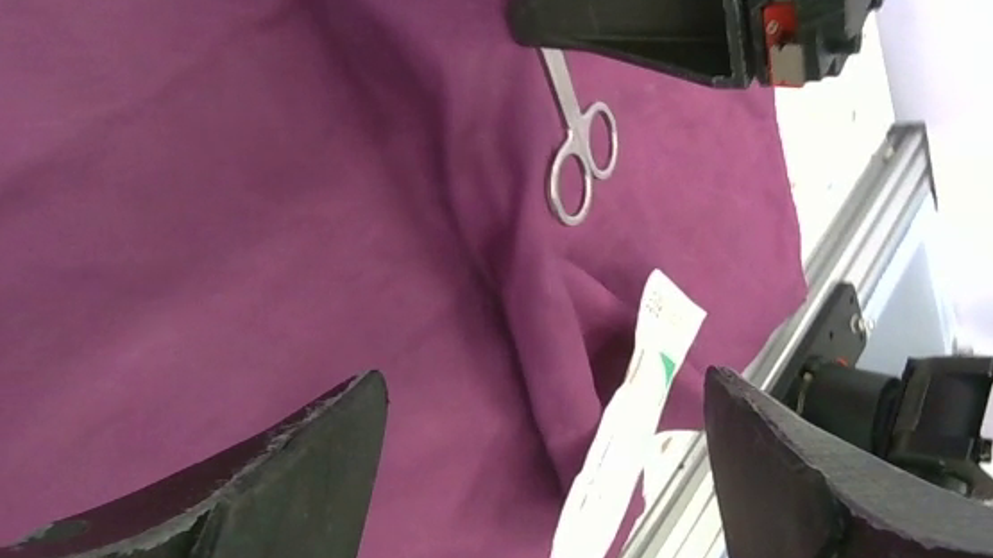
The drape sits 14.3 cm from the gripper's fingertips.
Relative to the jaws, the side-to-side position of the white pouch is 2.9 cm right.
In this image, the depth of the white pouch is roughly 33.0 cm.
